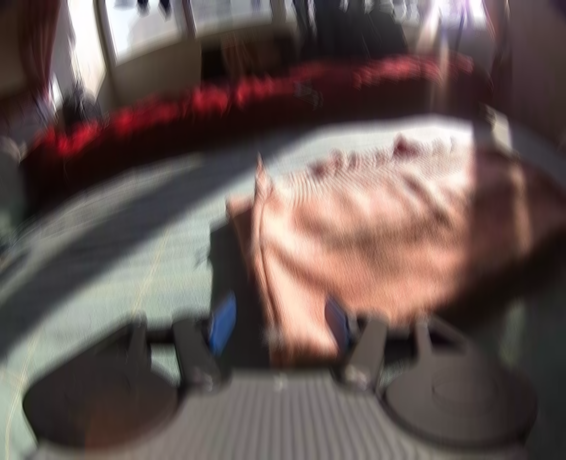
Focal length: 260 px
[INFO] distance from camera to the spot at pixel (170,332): 91 mm
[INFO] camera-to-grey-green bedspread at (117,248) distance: 332 mm
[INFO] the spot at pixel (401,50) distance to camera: 1448 mm
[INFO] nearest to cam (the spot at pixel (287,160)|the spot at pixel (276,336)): the spot at pixel (276,336)
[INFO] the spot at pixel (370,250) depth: 227 mm
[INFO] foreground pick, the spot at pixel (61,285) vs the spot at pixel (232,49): the spot at pixel (61,285)
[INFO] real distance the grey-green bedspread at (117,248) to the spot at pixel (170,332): 311 mm
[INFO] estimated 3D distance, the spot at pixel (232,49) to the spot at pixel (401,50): 1239 mm
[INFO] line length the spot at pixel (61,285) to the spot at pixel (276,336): 336 mm
